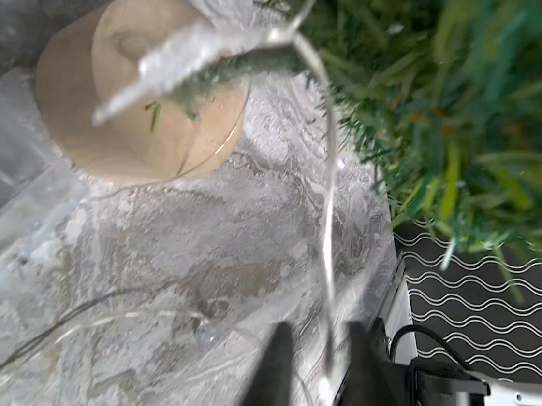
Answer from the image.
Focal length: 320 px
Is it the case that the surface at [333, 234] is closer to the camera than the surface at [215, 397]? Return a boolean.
false
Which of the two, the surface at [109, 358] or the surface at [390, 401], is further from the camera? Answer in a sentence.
The surface at [109, 358] is more distant.
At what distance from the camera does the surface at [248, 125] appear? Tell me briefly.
Approximately 291 millimetres.
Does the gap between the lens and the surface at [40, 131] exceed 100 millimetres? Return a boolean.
true
